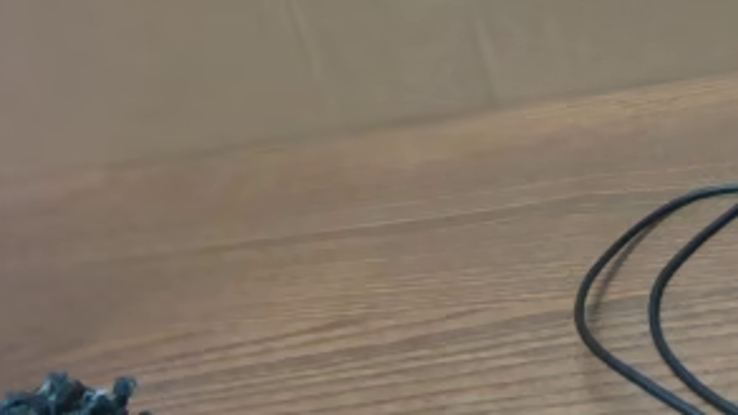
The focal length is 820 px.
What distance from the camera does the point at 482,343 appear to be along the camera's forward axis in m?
0.41

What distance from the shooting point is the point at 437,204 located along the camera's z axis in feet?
1.78

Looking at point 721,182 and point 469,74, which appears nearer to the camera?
point 721,182

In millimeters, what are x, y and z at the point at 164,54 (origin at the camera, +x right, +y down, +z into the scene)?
(-169, -132, 723)

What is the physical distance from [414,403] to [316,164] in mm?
307

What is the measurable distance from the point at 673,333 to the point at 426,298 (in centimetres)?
14.1

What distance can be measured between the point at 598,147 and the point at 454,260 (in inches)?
5.53

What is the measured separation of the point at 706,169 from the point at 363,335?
0.739 feet

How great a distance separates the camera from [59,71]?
0.77 metres

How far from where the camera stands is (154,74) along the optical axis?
73.8 cm

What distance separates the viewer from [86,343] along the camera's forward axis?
535mm

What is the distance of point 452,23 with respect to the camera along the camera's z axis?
623 millimetres

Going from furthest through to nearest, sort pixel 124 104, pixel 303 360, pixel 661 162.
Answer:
pixel 124 104 → pixel 661 162 → pixel 303 360

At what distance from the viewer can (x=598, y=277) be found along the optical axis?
0.42 meters

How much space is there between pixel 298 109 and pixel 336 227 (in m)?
0.18

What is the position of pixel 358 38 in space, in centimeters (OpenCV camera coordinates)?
(-0.6, -13.5, 65.5)

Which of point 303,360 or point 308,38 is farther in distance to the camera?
point 308,38

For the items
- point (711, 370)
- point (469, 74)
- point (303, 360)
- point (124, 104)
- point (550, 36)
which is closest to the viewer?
point (711, 370)

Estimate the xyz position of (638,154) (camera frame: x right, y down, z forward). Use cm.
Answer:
(17.6, -3.4, 51.3)

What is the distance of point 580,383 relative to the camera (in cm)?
36.4

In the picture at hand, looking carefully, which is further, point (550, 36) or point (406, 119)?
point (406, 119)

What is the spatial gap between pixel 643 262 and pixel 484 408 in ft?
0.39

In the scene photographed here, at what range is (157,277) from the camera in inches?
22.91
